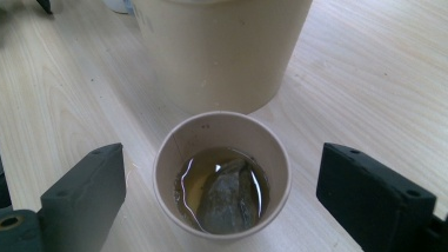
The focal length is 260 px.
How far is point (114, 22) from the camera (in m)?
0.354
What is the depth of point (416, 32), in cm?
28.8
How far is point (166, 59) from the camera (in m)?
0.208
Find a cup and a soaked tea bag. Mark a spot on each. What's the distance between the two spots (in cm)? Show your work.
Cup: at (218, 128), depth ~ 16.3 cm
Soaked tea bag: at (227, 211), depth ~ 15.3 cm
Difference across the image ~ 5.0 cm
Depth difference = 16.3 - 15.3 = 1.0 cm
Distance = sqrt(difference across the image**2 + depth difference**2) = sqrt(5.0**2 + 1.0**2) = 5.1 cm
